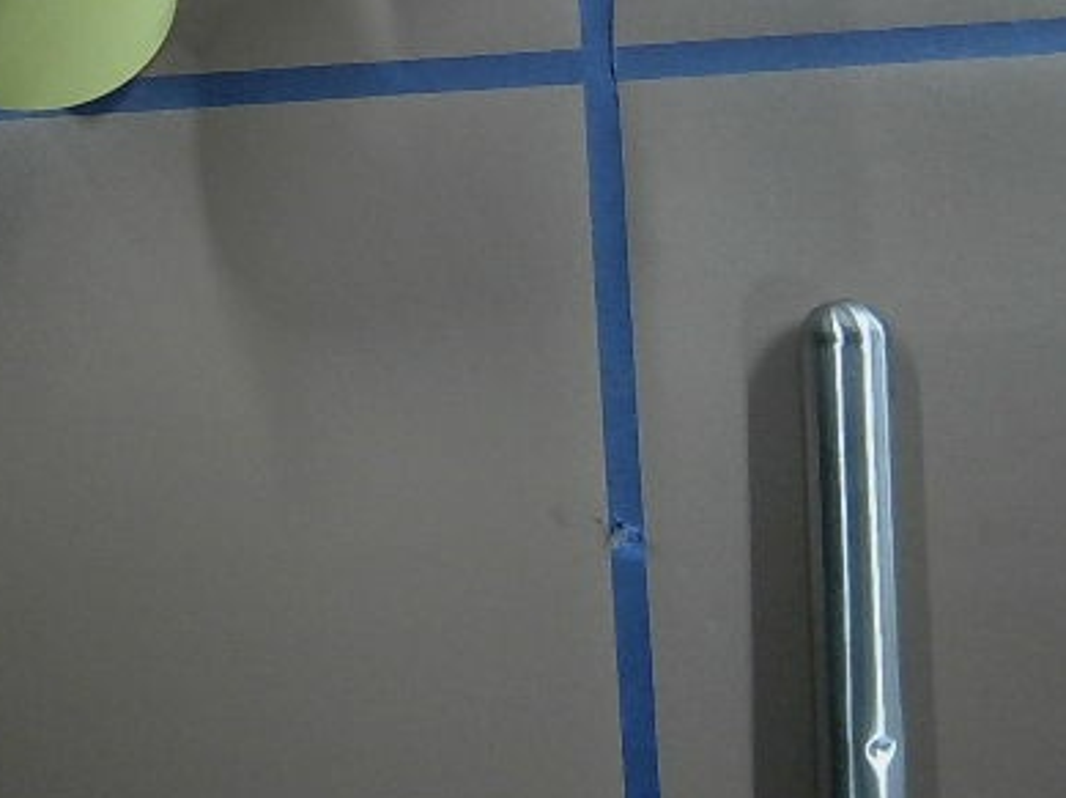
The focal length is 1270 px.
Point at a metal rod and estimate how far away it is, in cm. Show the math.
Location: (845, 335)
Edges: (820, 623), (897, 620)
Span in pixels = √((897 - 820)² + (623 - 620)²) = 77 px
Physical span ≈ 2.0 cm
Distance from the camera = focal length · physical span / span in pixels = 1270 · 2.0 / 77 = 33.0 cm
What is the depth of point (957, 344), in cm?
35.7
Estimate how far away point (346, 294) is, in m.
0.363
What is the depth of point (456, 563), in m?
0.362
